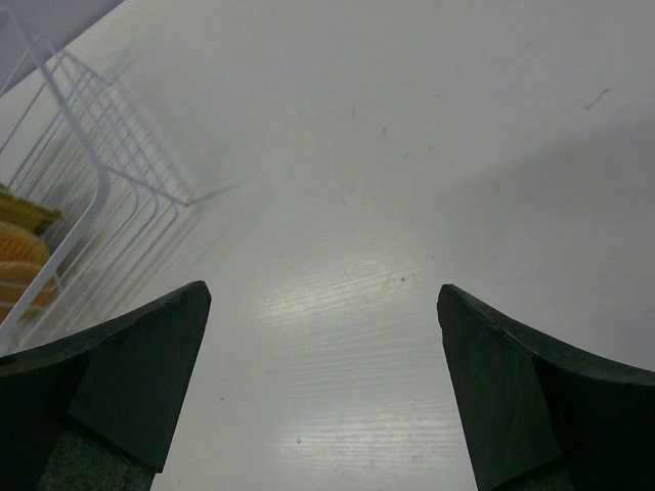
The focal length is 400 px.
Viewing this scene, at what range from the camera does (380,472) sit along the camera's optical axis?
0.296m

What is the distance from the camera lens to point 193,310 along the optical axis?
13.7 cm

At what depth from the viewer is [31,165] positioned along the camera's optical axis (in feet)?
1.868

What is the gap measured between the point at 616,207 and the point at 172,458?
0.432 metres

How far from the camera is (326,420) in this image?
32.1 cm

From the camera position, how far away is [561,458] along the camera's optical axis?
0.224 feet

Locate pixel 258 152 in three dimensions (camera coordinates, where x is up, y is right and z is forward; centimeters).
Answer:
(8.8, -7.4, 38.7)

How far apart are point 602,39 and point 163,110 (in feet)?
1.385

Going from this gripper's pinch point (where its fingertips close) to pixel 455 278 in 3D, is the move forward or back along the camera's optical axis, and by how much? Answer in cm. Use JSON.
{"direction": "forward", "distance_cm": 14.1}

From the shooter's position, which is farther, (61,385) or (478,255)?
(478,255)

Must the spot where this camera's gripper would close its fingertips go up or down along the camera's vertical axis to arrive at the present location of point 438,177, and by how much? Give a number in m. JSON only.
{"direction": "up", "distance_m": 0.069}

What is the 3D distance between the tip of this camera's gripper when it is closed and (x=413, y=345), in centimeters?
17.1

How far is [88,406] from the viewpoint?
0.263ft

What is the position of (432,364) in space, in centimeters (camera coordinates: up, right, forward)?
(-8.7, 7.0, 29.0)

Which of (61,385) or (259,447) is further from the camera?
(259,447)

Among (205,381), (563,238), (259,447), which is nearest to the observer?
(563,238)

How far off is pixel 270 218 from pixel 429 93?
173 millimetres

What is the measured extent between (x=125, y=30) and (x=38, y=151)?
0.218 metres

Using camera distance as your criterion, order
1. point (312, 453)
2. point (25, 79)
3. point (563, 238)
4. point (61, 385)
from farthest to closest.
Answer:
point (25, 79) → point (312, 453) → point (563, 238) → point (61, 385)

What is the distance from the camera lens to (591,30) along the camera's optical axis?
0.269m

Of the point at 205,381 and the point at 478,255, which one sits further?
the point at 205,381

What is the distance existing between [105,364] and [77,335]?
0.016 m

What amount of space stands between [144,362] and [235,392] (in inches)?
11.18

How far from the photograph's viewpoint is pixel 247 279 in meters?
0.374

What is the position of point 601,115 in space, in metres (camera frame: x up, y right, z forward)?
(0.085, 0.174, 0.261)

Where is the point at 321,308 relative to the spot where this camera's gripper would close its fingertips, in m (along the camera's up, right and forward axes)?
(-0.035, -0.006, 0.187)

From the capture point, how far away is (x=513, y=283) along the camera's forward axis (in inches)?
10.75
